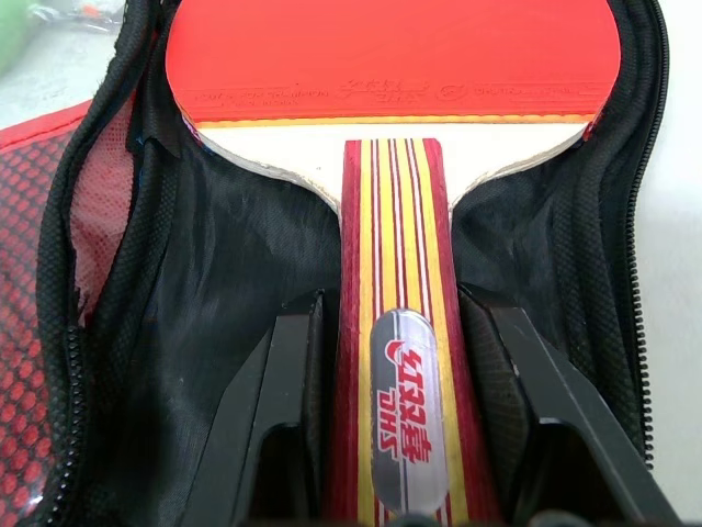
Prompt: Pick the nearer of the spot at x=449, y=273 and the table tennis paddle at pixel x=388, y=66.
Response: The spot at x=449, y=273

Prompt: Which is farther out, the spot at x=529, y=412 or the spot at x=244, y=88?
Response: The spot at x=244, y=88

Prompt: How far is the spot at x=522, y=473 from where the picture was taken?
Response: 6.2 centimeters

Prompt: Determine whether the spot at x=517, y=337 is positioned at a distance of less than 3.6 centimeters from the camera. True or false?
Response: False

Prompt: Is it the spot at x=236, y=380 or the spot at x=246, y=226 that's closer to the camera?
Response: The spot at x=236, y=380

